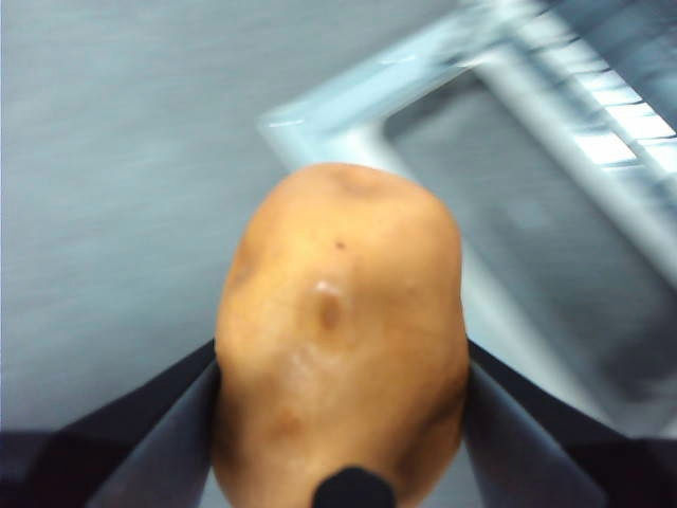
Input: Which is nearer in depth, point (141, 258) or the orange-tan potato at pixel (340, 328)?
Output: The orange-tan potato at pixel (340, 328)
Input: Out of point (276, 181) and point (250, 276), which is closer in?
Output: Point (250, 276)
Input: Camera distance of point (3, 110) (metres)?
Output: Approximately 0.313 metres
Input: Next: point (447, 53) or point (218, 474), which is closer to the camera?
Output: Point (218, 474)
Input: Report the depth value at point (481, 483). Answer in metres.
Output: Approximately 0.110 metres
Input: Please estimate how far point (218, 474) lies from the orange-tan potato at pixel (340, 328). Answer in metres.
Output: Approximately 0.046 metres
